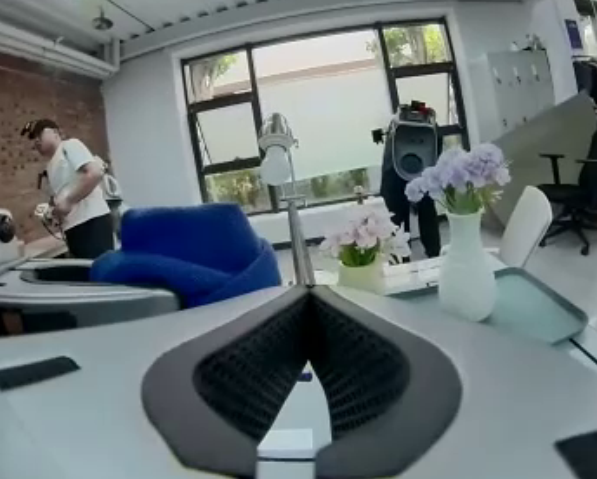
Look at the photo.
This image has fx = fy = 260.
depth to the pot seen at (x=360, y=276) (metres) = 0.6
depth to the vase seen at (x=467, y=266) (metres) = 0.4
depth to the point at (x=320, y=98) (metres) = 2.9
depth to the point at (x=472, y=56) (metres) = 2.2
